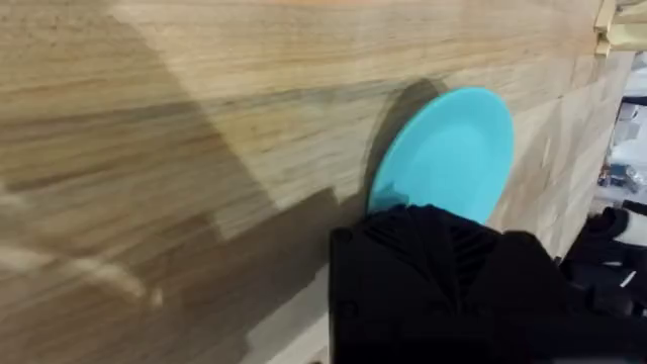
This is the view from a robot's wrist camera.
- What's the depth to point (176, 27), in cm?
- 10.1 cm
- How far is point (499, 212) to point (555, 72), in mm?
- 172 mm
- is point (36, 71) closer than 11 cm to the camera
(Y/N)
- Y
